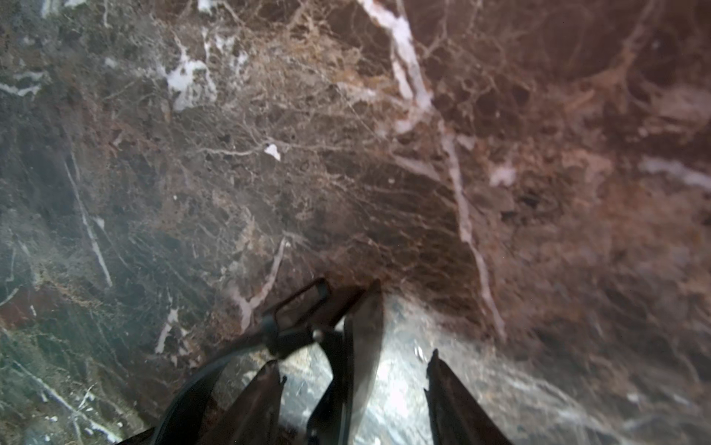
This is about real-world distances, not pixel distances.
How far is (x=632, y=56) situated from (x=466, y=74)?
0.050 m

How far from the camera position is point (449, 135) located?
0.327 ft

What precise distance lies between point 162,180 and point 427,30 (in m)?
0.158

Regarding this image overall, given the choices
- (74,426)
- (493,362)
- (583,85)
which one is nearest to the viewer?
(583,85)

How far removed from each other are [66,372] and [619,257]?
37.0cm

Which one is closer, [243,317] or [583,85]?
[583,85]

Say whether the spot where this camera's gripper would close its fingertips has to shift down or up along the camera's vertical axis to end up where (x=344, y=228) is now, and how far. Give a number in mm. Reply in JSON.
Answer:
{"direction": "up", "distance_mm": 50}

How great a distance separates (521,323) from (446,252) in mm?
39

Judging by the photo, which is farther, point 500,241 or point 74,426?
point 74,426

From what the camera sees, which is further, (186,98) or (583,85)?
(186,98)

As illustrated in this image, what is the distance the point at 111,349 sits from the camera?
18.5 cm

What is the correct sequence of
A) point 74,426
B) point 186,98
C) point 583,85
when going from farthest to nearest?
point 74,426 → point 186,98 → point 583,85

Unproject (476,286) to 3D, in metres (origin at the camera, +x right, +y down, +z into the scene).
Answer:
(0.052, 0.023, 0.104)

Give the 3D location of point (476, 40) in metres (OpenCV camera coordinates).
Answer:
(0.046, -0.065, 0.093)

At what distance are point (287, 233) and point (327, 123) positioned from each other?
0.054 metres

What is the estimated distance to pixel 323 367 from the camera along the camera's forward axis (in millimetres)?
132

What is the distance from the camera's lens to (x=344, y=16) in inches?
4.15

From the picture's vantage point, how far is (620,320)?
92 mm

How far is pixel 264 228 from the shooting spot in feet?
0.430

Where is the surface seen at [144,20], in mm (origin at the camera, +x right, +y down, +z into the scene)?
(-113, -105, 136)

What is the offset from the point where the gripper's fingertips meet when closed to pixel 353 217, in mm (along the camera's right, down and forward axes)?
(0, -55, 21)

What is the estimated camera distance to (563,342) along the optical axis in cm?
9.8

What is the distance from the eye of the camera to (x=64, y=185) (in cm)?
17.6

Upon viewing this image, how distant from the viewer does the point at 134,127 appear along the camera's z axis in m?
0.149

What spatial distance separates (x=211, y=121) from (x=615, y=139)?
173 millimetres

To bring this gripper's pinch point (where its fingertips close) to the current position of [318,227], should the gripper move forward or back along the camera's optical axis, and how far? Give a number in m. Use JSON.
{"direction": "forward", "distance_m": 0.027}

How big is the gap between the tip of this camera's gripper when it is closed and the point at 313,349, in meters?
0.043
